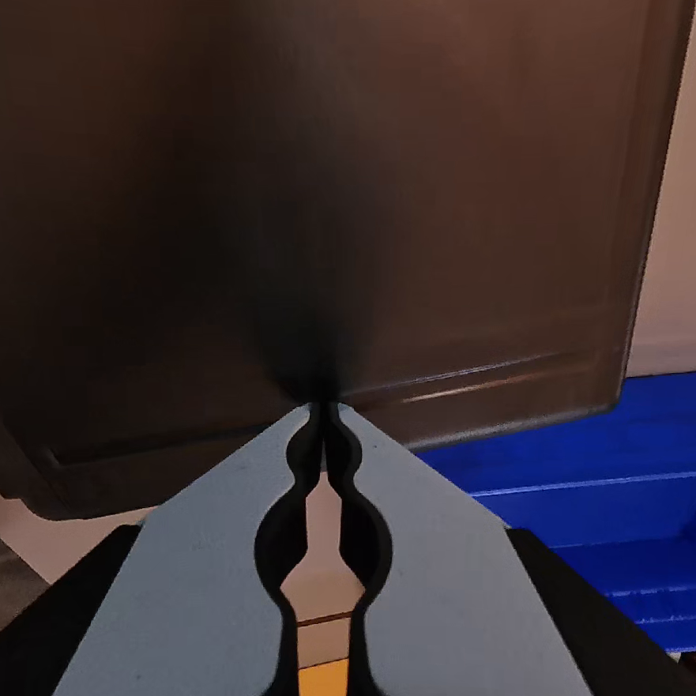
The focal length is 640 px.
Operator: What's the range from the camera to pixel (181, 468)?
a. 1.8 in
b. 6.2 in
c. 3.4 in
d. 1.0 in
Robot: b
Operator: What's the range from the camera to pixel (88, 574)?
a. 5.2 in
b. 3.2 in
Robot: b
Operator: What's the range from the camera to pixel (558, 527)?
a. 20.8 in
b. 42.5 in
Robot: a
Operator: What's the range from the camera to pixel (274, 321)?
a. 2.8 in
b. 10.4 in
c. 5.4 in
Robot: c
